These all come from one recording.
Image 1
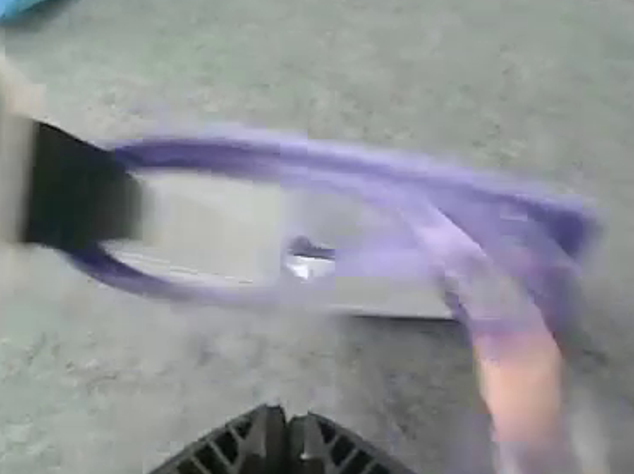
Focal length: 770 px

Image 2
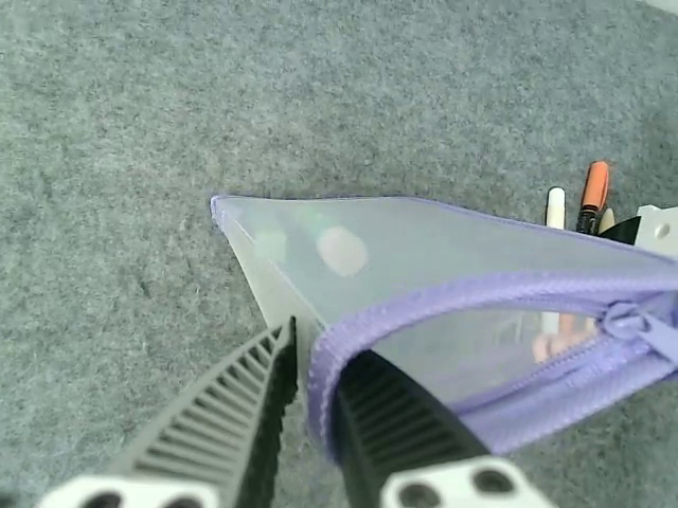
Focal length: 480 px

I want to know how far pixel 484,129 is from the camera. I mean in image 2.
36.9 cm
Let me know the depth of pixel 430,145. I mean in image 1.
44.9 cm
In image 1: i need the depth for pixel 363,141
46.0 cm
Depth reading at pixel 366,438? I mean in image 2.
9.2 cm
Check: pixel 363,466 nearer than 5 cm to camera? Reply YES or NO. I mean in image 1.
NO
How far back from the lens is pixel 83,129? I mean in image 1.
51.4 cm
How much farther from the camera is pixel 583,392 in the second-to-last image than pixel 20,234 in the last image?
7.2 cm
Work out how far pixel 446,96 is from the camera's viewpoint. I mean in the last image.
36.5 cm
